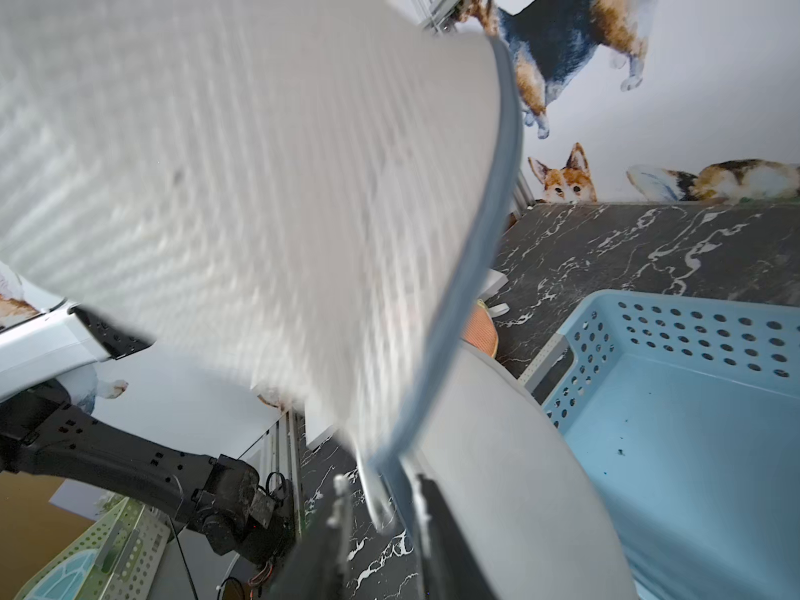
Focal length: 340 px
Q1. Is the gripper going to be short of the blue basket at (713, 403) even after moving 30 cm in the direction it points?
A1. no

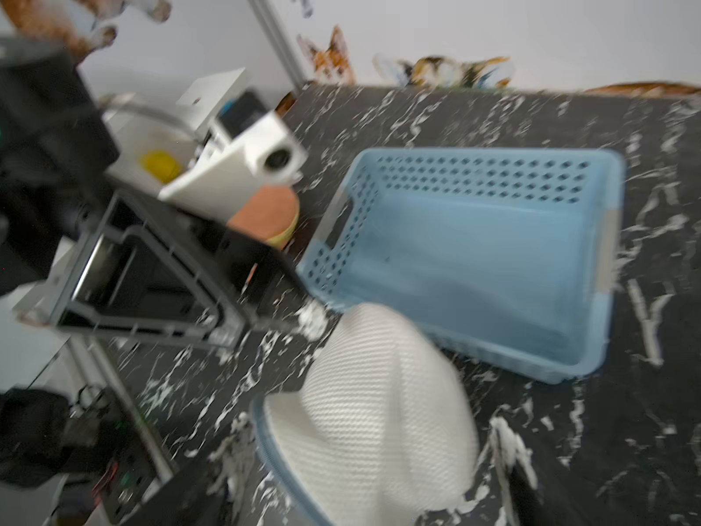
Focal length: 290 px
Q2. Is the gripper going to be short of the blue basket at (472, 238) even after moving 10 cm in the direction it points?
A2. yes

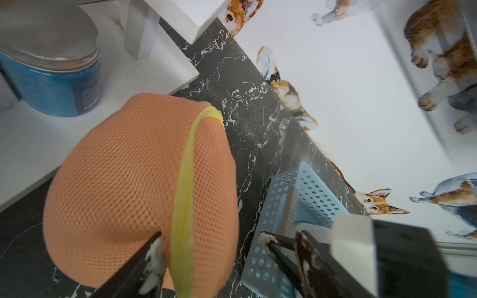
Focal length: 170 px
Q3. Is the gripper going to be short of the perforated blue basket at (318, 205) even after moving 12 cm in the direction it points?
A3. yes

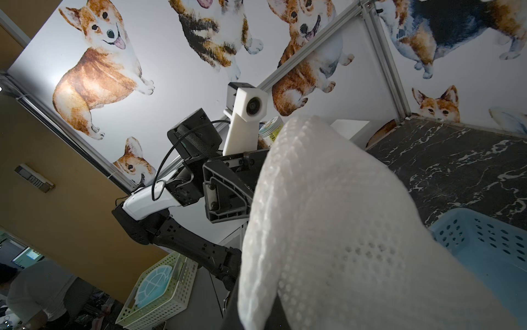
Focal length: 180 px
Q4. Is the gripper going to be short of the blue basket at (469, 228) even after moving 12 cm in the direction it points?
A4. yes

